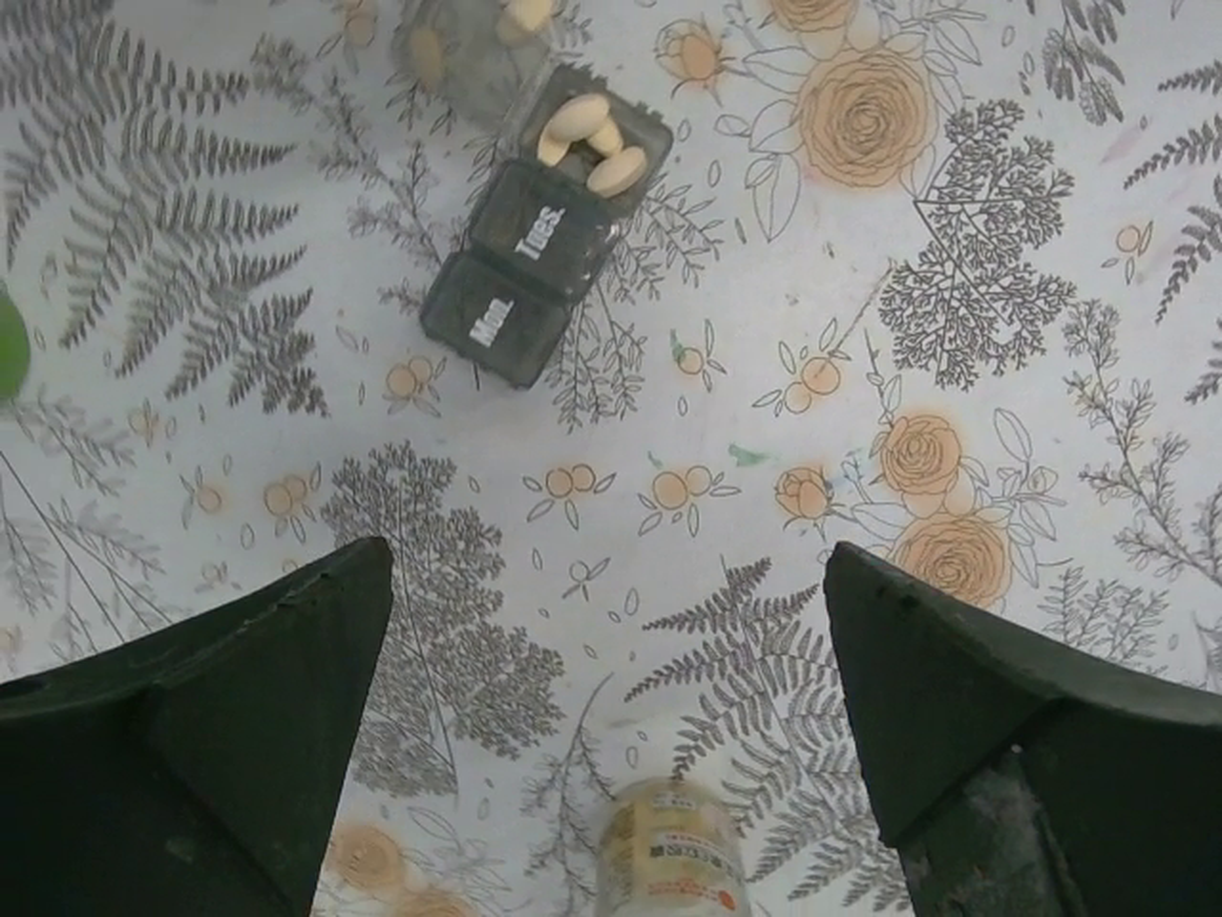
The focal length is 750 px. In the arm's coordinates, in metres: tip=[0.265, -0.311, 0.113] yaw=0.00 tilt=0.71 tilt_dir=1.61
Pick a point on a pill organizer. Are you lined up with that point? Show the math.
Pill organizer: pixel (554, 211)
Going straight down, the gripper lands at: (616, 476)
Offset right in the picture ≈ -0.017 m
Offset up in the picture ≈ 0.080 m
Picture right, in the arm's axes = (cos(yaw), sin(yaw)) = (cos(0.00), sin(0.00)) = (1.000, 0.000)
Picture up, in the arm's axes = (-sin(yaw), cos(yaw)) = (0.000, 1.000)
Move = offset right · picture right + offset up · picture up = -0.017 · (1.000, 0.000) + 0.080 · (0.000, 1.000) = (-0.017, 0.080) m
Goal = tip + move = (0.265, -0.311) + (-0.017, 0.080) = (0.248, -0.231) m
Length of the move = √((-0.017)² + 0.080²) = 0.082 m
Lined up (within 0.02 m)? 0.082 ≥ 0.02, so no
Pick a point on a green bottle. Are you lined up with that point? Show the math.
Green bottle: pixel (14, 342)
Going straight down, the gripper lands at: (616, 476)
Offset right in the picture ≈ -0.193 m
Offset up in the picture ≈ 0.042 m
Picture right, in the arm's axes = (cos(yaw), sin(yaw)) = (cos(0.00), sin(0.00)) = (1.000, 0.000)
Picture up, in the arm's axes = (-sin(yaw), cos(yaw)) = (0.000, 1.000)
Move = offset right · picture right + offset up · picture up = -0.193 · (1.000, 0.000) + 0.042 · (0.000, 1.000) = (-0.193, 0.042) m
Goal = tip + move = (0.265, -0.311) + (-0.193, 0.042) = (0.072, -0.269) m
Length of the move = √((-0.193)² + 0.042²) = 0.198 m
Lined up (within 0.02 m)? 0.198 ≥ 0.02, so no
